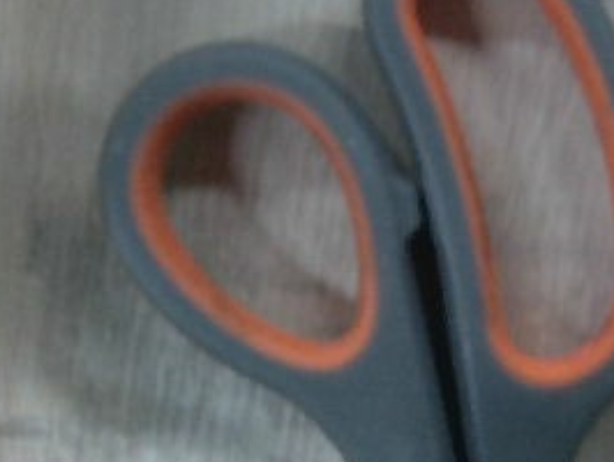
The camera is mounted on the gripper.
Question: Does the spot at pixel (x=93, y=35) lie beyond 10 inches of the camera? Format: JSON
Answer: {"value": false}

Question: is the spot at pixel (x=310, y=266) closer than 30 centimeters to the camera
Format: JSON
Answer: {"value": true}

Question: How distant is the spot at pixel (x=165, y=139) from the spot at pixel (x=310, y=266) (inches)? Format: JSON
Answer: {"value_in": 1.1}

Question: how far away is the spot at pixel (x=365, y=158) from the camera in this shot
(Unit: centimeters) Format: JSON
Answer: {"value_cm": 15.5}

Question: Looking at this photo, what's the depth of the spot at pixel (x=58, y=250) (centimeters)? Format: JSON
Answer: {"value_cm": 17.2}

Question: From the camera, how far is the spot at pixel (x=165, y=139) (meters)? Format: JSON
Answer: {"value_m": 0.162}

